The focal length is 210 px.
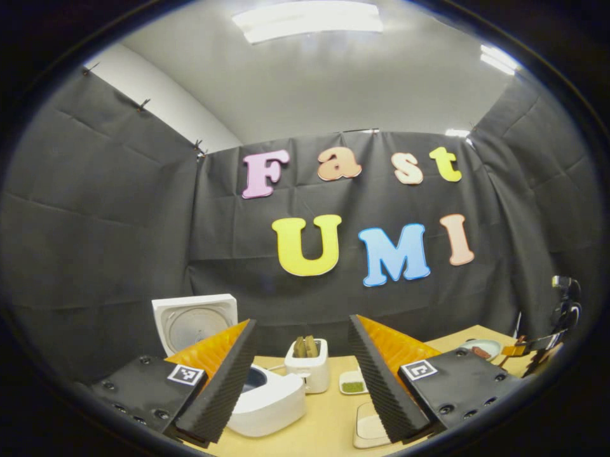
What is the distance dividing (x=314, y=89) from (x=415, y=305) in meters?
2.630

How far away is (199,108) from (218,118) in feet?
1.501

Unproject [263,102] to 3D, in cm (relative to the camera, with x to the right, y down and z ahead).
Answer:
(-53.2, -189.0, 214.7)

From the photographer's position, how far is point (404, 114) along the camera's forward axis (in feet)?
7.088

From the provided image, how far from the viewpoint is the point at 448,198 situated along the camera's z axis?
943mm

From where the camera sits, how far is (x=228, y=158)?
1255 mm

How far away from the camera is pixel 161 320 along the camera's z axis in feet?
1.217

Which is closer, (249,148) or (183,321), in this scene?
(183,321)

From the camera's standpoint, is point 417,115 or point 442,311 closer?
point 442,311

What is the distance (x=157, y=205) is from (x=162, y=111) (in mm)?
1414

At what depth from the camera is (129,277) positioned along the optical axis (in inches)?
25.02

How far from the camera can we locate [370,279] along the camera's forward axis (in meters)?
0.918

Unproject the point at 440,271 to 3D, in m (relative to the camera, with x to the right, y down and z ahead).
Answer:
(0.701, 0.250, 0.854)

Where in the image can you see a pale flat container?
[370,429]

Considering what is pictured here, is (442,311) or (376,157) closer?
(442,311)

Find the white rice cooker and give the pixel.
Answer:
[270, 402]

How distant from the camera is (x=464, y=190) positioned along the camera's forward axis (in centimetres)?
93.4

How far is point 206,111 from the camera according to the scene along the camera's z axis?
2096mm

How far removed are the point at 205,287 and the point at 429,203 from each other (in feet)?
4.454
